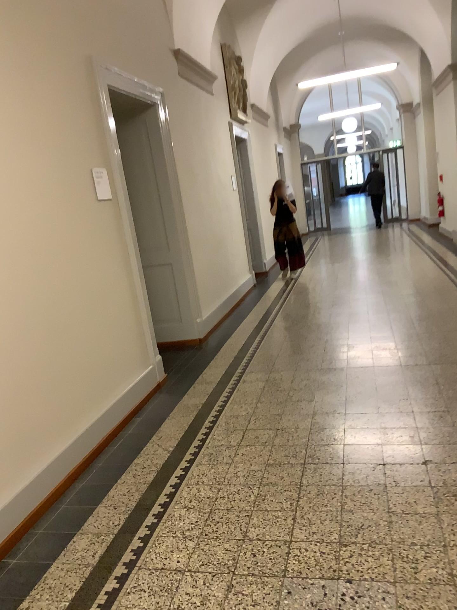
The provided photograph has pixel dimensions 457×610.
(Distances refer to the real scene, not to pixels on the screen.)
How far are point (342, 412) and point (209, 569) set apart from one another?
1.49 meters

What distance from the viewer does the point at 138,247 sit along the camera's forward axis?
4902 millimetres

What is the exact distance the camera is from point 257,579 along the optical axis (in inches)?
75.7

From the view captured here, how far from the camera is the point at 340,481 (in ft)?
8.05

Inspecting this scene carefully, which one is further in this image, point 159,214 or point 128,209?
point 159,214

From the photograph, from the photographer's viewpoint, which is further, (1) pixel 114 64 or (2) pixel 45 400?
(1) pixel 114 64

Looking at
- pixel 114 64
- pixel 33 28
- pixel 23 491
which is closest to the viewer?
pixel 23 491

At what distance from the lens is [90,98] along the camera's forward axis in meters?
3.54

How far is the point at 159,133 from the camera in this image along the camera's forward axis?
191 inches

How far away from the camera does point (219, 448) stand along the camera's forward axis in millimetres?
2975

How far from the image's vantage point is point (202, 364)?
4.51 metres

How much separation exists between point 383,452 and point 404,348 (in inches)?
66.5

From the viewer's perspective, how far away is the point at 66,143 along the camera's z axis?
3.19 meters

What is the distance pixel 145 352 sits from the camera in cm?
402

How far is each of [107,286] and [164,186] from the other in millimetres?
1708

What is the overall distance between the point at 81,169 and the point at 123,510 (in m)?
2.12

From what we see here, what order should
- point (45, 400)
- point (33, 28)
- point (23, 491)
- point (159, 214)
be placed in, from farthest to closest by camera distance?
point (159, 214) → point (33, 28) → point (45, 400) → point (23, 491)

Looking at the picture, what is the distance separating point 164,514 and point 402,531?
107 centimetres

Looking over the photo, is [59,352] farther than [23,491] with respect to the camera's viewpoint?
Yes

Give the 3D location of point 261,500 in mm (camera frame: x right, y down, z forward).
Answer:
(153, 932, 2398)

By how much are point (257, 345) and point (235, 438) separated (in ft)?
5.88

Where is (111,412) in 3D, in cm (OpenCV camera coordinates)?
(-77, 72, 334)

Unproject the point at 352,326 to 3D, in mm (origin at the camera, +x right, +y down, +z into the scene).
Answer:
(1195, 226, 4930)
